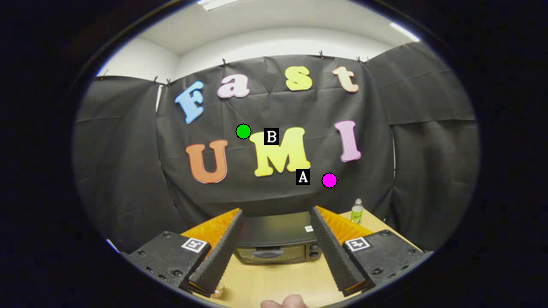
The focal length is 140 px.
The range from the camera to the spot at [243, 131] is 34 inches.
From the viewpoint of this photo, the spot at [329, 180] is 33 inches away.
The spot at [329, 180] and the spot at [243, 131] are 26 inches apart.
